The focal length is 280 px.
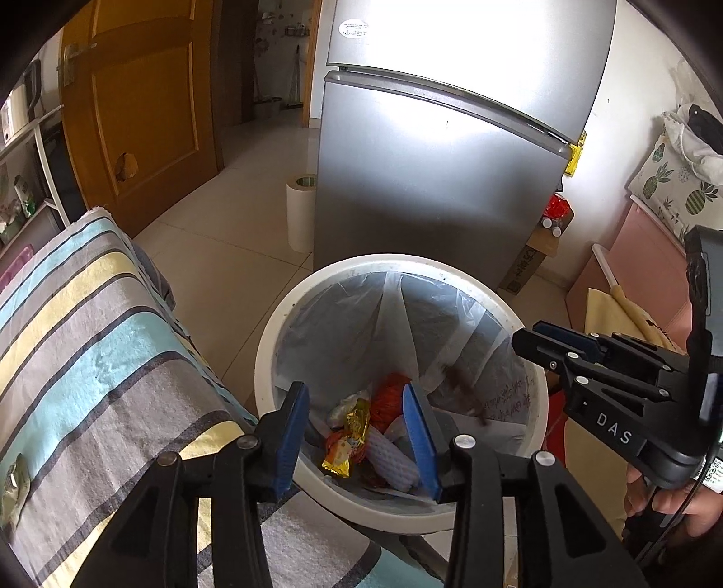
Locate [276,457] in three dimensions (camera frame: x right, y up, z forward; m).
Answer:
(-0.024, -0.041, 0.072)

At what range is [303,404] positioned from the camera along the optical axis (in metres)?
0.106

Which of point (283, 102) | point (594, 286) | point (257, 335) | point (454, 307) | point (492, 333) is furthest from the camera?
point (283, 102)

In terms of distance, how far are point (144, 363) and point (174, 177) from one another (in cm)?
132.8

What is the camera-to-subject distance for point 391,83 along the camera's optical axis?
1.172 ft

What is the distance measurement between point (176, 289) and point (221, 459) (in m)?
0.927

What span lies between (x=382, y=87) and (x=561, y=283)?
1.135m

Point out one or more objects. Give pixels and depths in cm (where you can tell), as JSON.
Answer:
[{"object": "blurred brown scrap", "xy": [463, 389], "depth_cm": 31.1}, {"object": "white round bin", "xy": [271, 344], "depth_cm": 19.6}, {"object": "white foam sleeve", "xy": [393, 462], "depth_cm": 26.3}, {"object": "paper roll", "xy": [301, 213], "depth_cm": 81.2}, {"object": "silver fridge", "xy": [429, 181], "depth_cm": 47.2}, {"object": "orange net", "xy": [389, 398]}]

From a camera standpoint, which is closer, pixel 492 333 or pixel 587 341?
pixel 587 341

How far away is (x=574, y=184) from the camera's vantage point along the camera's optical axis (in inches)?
27.03

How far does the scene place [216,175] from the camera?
49.52 inches

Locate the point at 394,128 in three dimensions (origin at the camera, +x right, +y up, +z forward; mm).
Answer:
(65, 339, 415)

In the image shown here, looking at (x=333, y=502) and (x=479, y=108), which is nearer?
(x=333, y=502)

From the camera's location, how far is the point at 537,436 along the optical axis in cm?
17.0

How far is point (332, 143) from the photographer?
0.483 metres

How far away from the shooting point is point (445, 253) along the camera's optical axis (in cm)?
58.2

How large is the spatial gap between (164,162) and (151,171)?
8.3cm

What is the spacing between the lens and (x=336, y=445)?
0.250 m
